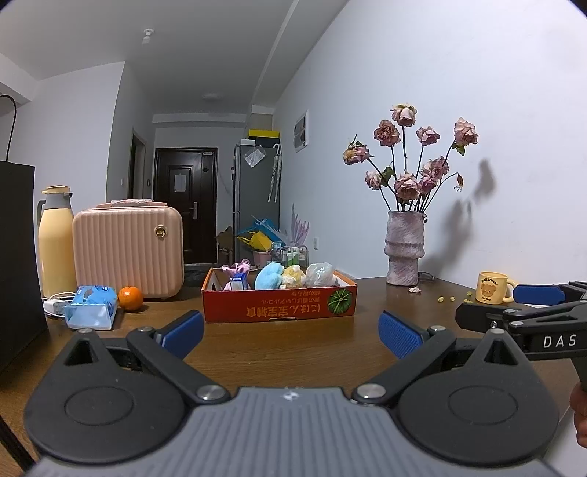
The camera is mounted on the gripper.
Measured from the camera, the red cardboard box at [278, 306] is 55.0 centimetres away.
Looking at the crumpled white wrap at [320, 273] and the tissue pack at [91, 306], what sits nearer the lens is the tissue pack.
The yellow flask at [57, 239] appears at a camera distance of 52.8 centimetres.
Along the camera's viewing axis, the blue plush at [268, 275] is 60.9 centimetres out.
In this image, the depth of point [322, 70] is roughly 193.5 centimetres.
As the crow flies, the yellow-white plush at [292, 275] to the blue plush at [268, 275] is 5.4 centimetres.
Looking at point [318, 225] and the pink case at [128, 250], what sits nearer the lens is the pink case at [128, 250].
